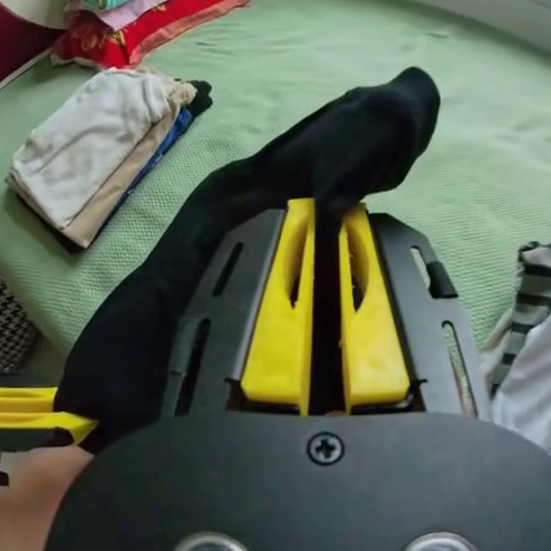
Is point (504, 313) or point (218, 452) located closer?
point (218, 452)

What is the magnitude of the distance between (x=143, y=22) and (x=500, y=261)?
122.8 cm

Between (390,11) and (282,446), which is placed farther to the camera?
(390,11)

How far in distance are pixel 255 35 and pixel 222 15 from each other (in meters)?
0.302

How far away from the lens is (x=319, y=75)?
693mm

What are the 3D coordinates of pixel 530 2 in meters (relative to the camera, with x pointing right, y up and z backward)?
(1.121, 1.203, -0.714)

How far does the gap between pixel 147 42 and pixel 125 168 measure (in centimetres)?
67.2

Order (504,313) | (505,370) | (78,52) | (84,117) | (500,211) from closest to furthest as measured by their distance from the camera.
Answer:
(505,370), (504,313), (500,211), (84,117), (78,52)

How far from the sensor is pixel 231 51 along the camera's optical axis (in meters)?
0.789

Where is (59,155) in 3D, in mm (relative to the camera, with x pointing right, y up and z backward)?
(-440, 208, -520)

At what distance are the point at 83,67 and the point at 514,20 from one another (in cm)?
186.3

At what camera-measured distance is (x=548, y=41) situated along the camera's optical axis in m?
0.795

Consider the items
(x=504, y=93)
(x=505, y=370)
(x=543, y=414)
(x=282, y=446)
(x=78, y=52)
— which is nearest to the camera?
(x=282, y=446)

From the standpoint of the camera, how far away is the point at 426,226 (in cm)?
46.5

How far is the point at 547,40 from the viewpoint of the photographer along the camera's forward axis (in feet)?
2.607

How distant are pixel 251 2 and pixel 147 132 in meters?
1.016

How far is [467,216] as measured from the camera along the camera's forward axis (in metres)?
0.464

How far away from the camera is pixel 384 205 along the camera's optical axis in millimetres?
488

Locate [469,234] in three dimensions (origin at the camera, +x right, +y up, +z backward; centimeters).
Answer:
(31.9, 5.8, -44.8)

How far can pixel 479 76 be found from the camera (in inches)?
27.34

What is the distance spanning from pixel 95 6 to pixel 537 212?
1350 mm

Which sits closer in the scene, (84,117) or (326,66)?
(84,117)

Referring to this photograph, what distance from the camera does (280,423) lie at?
5.7 cm
